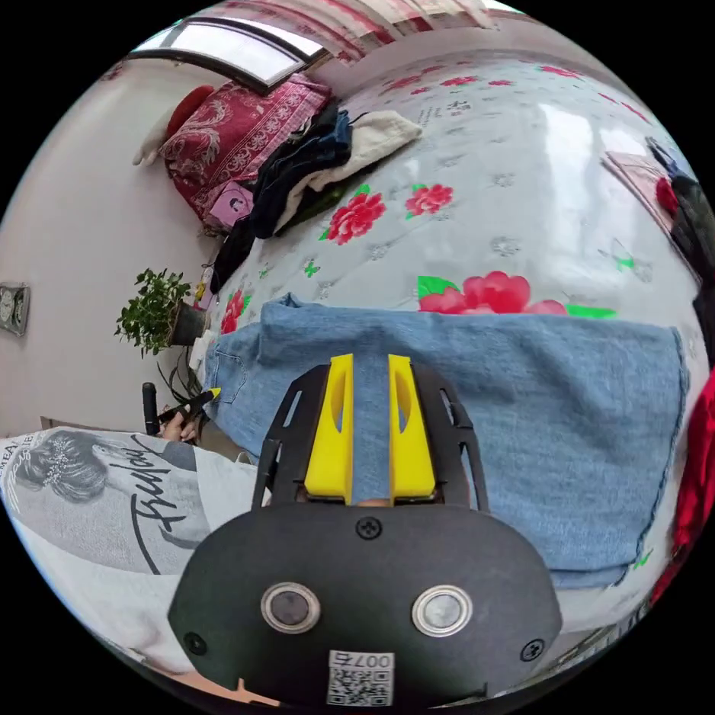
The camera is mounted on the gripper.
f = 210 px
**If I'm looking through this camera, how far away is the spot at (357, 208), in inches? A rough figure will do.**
16 in, roughly.

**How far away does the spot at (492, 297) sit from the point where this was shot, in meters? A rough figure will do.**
The spot at (492, 297) sits about 0.22 m away.

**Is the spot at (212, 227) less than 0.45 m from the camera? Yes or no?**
No.

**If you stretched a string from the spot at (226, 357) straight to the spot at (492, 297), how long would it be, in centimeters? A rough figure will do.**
That's roughly 62 cm.

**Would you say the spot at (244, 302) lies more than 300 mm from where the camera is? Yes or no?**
Yes.

